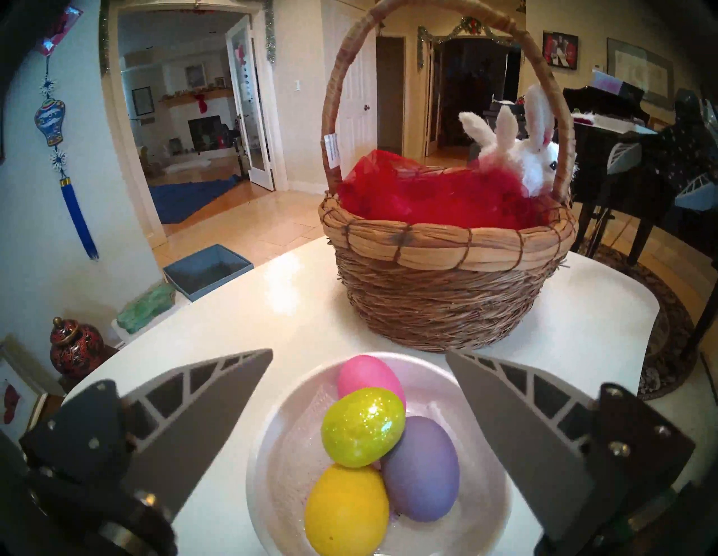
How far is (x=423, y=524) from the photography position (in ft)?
0.433

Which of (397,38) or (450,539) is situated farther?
(397,38)

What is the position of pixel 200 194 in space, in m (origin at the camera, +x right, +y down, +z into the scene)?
(-2.074, -1.087, 3.395)

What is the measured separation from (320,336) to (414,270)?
133 millimetres

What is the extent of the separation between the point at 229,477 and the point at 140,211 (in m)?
2.641

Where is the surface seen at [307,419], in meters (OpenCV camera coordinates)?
(-0.034, 0.095, 0.176)

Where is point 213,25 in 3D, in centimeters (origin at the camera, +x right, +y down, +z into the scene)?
(-190.4, -331.7, 284.7)

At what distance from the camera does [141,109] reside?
12.366 feet

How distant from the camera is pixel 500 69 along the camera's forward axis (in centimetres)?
344.3

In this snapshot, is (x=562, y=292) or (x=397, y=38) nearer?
(x=562, y=292)

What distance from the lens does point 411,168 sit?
33.4cm

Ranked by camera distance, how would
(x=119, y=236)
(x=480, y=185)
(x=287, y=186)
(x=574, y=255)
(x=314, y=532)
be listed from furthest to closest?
1. (x=287, y=186)
2. (x=119, y=236)
3. (x=574, y=255)
4. (x=480, y=185)
5. (x=314, y=532)

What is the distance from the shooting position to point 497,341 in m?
0.250

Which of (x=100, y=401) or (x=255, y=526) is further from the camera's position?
(x=255, y=526)

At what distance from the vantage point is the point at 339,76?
8.33 inches

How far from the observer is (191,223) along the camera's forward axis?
263.9cm

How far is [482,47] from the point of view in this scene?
3383mm

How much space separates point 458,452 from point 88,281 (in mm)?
1395

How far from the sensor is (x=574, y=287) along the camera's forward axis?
0.324 m

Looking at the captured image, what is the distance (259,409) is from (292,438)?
0.059 meters

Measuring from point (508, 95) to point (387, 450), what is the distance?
4.857 meters

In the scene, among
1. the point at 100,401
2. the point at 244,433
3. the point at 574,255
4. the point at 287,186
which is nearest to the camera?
the point at 100,401

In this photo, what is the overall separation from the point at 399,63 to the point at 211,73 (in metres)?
2.989
